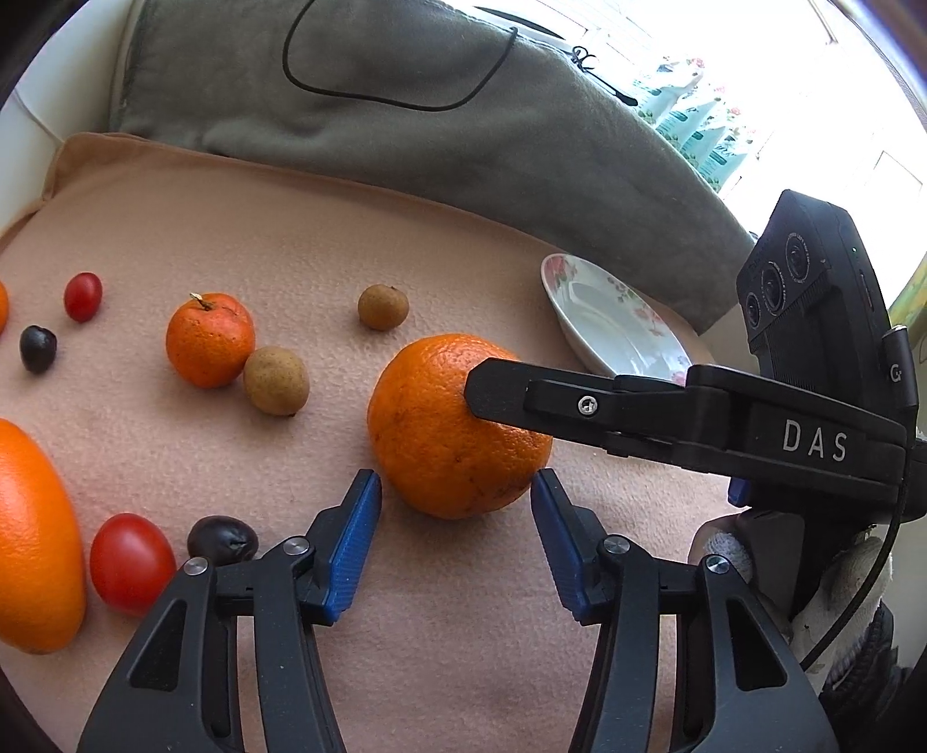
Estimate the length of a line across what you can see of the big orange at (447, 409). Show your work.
Physical span ≈ 6.5 cm
Opposite edges: (417, 341), (491, 510)
Span in the image = √((491 - 417)² + (510 - 341)²) = 184 px
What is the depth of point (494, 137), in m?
0.232
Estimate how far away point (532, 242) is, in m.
0.330
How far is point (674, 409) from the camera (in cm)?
6.0
